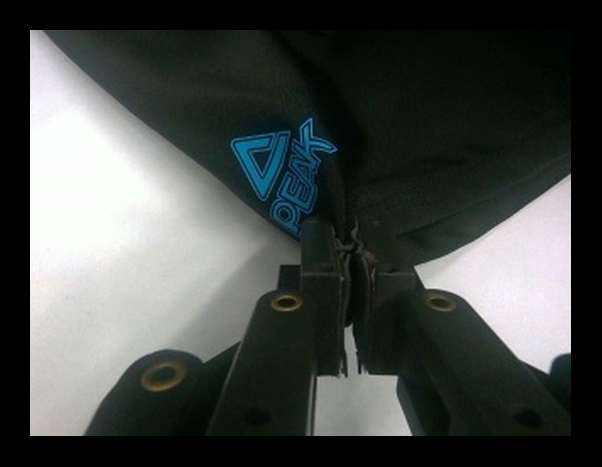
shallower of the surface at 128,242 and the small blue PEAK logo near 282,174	The small blue PEAK logo near 282,174
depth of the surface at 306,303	7.3cm
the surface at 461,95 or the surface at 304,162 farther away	The surface at 461,95
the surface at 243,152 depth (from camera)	11.2cm
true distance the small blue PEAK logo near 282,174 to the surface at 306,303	4.8cm
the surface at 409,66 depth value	15.7cm
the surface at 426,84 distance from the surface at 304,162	8.0cm
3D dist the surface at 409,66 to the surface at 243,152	9.2cm
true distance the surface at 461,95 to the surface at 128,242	14.5cm
